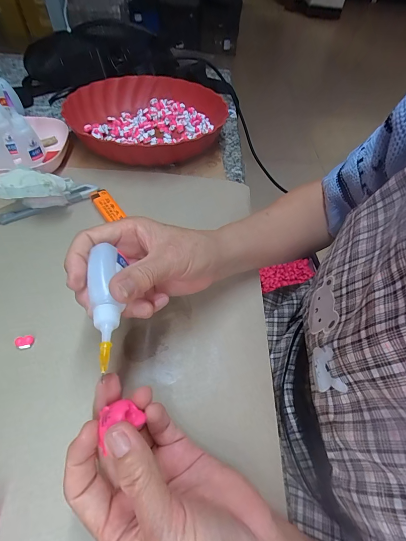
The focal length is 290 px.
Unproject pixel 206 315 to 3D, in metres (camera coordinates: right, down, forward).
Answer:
(0.004, 0.045, 0.287)

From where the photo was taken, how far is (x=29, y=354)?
25.3 centimetres

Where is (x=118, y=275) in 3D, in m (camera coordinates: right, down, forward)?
(-0.056, 0.003, 0.190)

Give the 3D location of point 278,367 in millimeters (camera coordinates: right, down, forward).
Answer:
(87, 112, 331)

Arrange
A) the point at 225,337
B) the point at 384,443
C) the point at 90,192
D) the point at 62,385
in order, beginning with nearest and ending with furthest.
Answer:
the point at 384,443 < the point at 62,385 < the point at 225,337 < the point at 90,192

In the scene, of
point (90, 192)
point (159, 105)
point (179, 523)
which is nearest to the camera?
point (179, 523)

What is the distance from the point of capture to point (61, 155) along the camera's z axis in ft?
1.298

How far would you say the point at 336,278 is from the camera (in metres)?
0.232

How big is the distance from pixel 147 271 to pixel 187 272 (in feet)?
0.119

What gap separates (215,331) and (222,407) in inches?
2.64

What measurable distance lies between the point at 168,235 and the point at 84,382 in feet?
0.464

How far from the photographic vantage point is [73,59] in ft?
1.614

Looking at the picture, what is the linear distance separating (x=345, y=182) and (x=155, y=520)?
1.059ft

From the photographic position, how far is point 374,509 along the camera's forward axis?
0.159 metres

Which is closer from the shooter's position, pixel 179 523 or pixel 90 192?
pixel 179 523

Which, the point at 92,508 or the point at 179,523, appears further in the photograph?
the point at 92,508

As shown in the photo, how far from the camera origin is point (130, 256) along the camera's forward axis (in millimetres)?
238

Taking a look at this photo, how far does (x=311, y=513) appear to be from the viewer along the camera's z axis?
237 millimetres

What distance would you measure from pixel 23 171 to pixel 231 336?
0.305 m

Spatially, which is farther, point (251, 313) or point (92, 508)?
point (251, 313)

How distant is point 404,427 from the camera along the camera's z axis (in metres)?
0.157

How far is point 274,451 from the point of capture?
225mm

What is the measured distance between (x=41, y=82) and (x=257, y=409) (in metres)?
0.697
